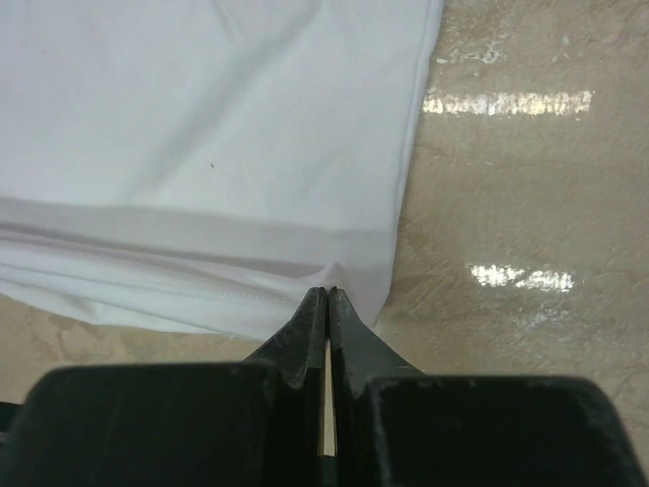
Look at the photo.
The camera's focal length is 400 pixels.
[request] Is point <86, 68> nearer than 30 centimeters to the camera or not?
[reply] Yes.
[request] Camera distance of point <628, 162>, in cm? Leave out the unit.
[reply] 16.9
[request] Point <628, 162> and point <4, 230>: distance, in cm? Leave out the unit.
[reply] 34.1
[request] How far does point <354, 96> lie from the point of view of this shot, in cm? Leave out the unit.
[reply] 18.7
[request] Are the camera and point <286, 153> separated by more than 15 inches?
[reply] No.
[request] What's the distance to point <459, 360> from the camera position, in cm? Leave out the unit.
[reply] 20.4
